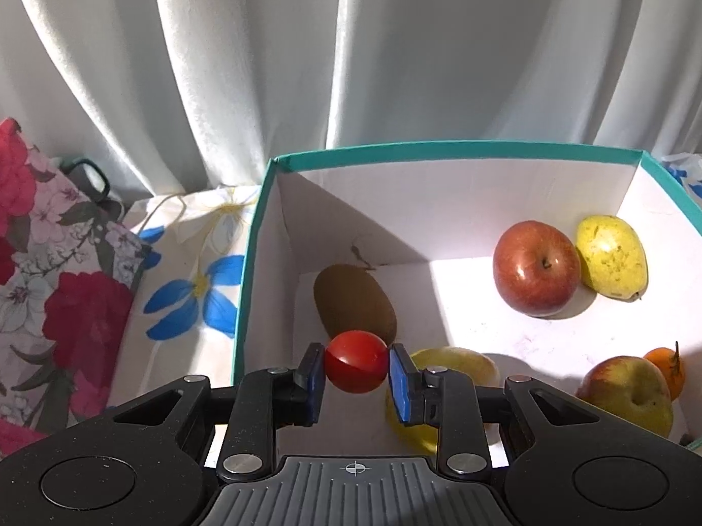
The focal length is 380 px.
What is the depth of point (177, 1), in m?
0.218
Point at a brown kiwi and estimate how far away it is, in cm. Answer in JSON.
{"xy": [351, 301], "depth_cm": 24.0}
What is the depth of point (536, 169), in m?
0.239
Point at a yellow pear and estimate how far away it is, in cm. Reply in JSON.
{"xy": [611, 250], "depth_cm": 23.5}
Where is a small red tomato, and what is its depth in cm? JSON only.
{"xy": [357, 358], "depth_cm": 13.3}
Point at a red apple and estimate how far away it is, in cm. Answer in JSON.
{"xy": [537, 271], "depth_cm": 23.1}
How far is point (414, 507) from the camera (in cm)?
5.1
